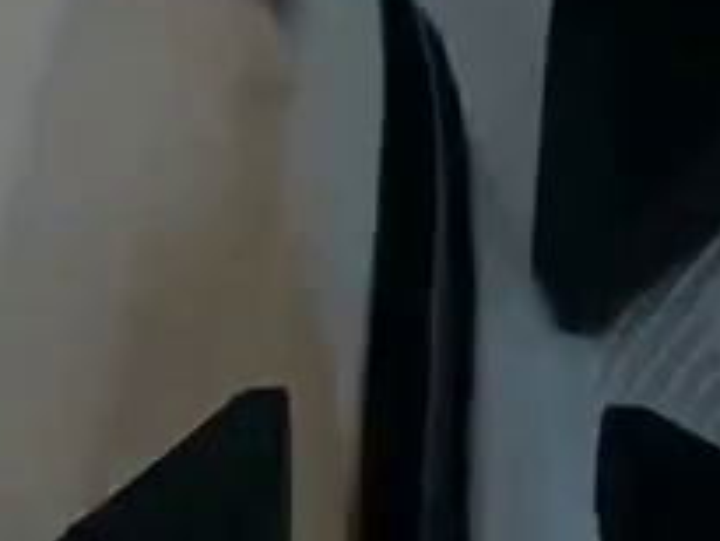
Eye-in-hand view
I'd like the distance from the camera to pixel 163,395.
36 cm
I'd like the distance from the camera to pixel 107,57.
39 cm
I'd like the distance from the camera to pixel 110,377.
35 cm
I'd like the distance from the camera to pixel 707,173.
13 cm
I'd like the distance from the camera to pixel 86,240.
37 cm
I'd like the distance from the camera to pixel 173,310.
37 cm
